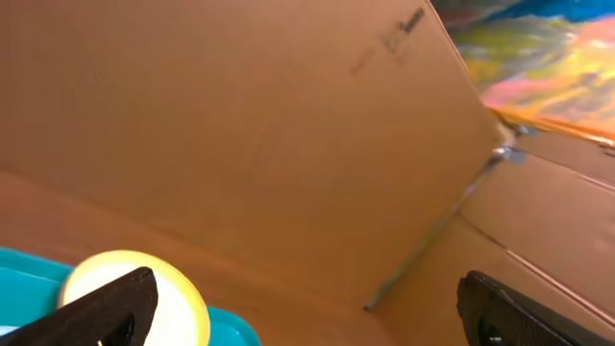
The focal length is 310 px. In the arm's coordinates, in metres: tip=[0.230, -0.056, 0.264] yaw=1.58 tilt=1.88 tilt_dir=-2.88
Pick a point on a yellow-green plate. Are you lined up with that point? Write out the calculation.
Yellow-green plate: at (169, 294)
Going straight down, the gripper lands: below the picture
Offset right in the picture: about -0.056 m
Offset up in the picture: about 0.350 m
Picture right, in the arm's axes = (cos(yaw), sin(yaw)) = (cos(1.58), sin(1.58)) = (-0.009, 1.000)
Picture up, in the arm's axes = (-sin(yaw), cos(yaw)) = (-1.000, -0.009)
Move = offset right * picture right + offset up * picture up = -0.056 * (-0.009, 1.000) + 0.350 * (-1.000, -0.009) = (-0.349, -0.059) m
Target = tip + move = (0.230, -0.056) + (-0.349, -0.059) = (-0.119, -0.115) m
Distance to move = sqrt((-0.349)^2 + (-0.059)^2) = 0.354 m
Lined up (within 0.02 m)? 0.354 >= 0.02, so no
